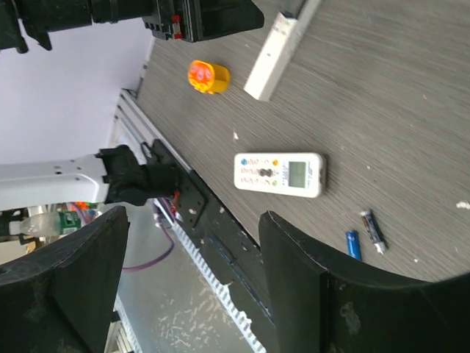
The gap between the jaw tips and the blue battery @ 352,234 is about 9.7 inches.
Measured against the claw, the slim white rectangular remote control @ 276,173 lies right.
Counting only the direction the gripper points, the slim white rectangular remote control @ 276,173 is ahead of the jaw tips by 6.5 inches.
